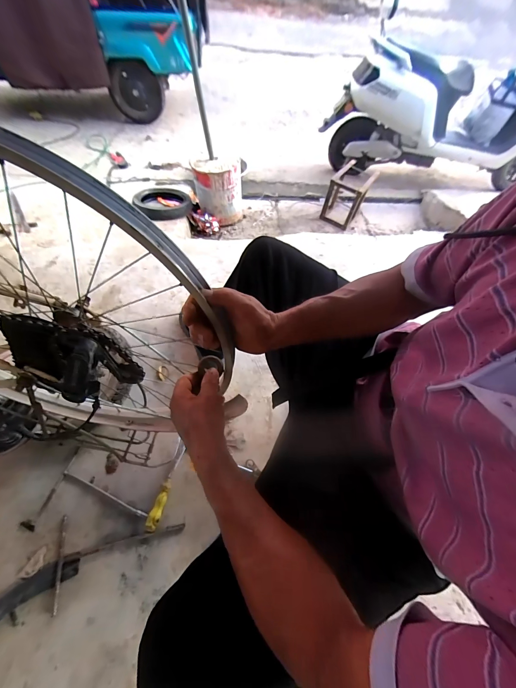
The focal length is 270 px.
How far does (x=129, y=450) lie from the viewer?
665 millimetres

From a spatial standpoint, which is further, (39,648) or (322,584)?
(39,648)

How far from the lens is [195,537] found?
661 millimetres

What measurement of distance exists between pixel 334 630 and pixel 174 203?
1.94m

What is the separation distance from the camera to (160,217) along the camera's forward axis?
1585 mm

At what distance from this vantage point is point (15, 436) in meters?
0.66

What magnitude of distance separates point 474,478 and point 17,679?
91.3 centimetres

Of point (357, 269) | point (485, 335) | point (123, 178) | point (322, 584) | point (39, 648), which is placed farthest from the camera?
point (123, 178)

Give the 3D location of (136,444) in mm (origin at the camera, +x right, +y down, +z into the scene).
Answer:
(-315, 260, 680)

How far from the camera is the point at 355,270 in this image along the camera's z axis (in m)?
1.31

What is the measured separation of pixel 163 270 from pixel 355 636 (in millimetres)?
1254

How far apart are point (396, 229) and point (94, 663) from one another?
246.2 centimetres

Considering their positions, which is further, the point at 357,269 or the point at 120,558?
the point at 357,269

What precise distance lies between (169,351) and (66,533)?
0.57 meters

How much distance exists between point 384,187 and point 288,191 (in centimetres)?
73.6

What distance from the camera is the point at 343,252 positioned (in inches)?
55.13

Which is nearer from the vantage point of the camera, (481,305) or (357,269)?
(481,305)

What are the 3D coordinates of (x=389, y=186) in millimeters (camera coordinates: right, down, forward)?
(1022, -1225, 2165)

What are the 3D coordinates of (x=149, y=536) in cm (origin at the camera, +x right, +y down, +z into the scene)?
(-27.5, 48.6, 65.7)

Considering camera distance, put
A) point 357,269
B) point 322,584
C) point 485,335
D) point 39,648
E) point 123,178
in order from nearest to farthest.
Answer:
point 485,335
point 322,584
point 39,648
point 357,269
point 123,178

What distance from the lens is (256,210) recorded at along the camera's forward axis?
197.0 centimetres

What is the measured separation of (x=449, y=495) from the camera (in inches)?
9.19

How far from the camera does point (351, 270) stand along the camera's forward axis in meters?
1.31
